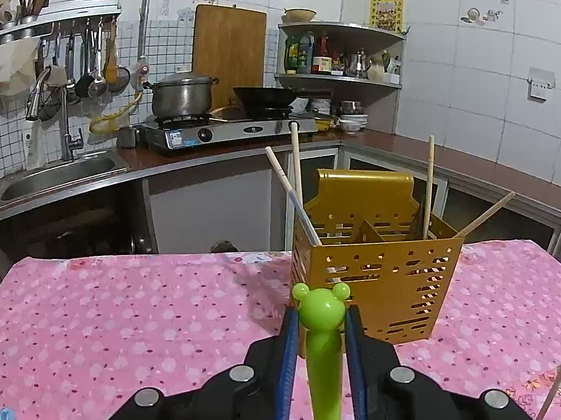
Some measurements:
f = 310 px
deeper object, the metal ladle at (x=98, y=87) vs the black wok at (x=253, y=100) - the black wok
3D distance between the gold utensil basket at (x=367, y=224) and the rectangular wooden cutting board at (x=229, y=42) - 1.514 m
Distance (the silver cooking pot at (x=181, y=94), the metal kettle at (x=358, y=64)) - 1.024 m
